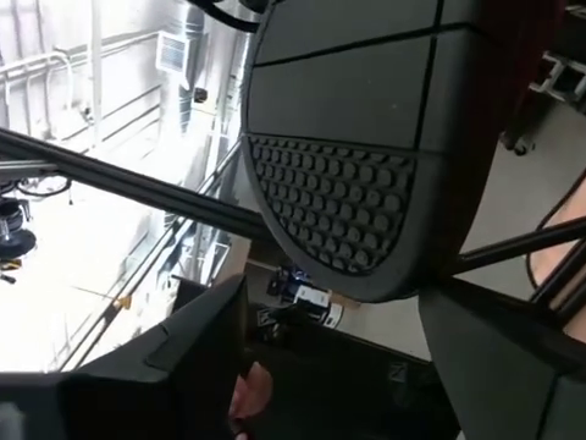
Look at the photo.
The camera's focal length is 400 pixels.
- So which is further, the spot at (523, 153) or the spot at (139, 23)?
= spot at (139, 23)
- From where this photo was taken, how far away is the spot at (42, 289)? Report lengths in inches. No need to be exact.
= 128
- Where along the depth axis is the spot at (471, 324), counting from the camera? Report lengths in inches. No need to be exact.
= 3
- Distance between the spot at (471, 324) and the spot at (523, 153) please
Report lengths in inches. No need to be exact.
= 107
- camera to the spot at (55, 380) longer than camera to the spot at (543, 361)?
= No
